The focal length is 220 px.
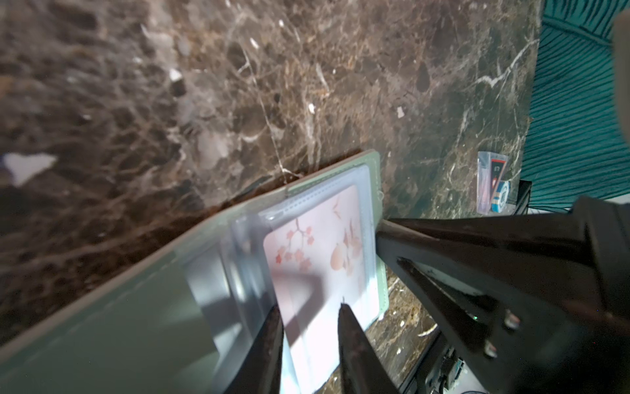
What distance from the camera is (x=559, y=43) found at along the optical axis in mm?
324

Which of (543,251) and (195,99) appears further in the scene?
(543,251)

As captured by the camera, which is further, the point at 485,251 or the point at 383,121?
the point at 383,121

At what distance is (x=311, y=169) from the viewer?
9.9 centimetres

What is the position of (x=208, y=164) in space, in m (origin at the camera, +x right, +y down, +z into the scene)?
(-0.033, -0.008, 0.073)

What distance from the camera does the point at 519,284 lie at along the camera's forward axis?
0.08 meters

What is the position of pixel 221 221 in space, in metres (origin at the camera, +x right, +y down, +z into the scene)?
(-0.030, 0.010, 0.076)

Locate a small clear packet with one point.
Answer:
(491, 174)

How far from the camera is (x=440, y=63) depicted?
15.0 cm

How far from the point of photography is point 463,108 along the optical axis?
0.605 feet

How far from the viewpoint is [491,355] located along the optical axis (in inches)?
3.69

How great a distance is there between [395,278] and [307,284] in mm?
97

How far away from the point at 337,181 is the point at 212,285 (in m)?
0.06

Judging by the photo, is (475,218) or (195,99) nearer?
(195,99)

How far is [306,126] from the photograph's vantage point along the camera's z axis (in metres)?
0.09

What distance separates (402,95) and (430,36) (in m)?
0.04

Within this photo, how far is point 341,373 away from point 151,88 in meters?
0.12

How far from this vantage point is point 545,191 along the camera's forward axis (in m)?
0.41
